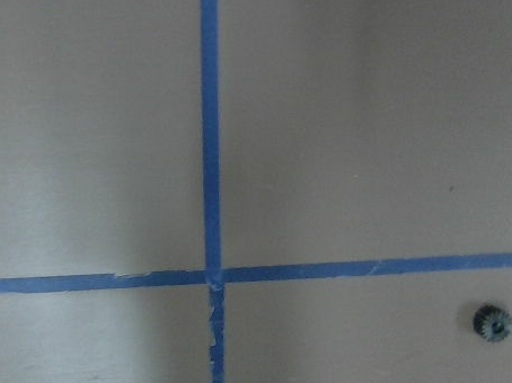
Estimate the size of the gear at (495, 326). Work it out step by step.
Real size ≈ 2.4 cm
Edges: (479, 309), (505, 336)
Size in pixels = √((505 − 479)² + (336 − 309)²) = 37 px
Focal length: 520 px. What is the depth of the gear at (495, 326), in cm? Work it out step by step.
Distance from the camera = focal length × real size ÷ size in pixels = 520 × 2.4 ÷ 37 = 33.7 cm
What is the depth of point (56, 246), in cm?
30.6
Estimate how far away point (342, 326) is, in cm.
32.2
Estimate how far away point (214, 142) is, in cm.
30.1
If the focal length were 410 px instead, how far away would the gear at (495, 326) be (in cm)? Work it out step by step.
Distance from the camera = focal length × real size ÷ size in pixels = 410 × 2.4 ÷ 37 = 26.6 cm
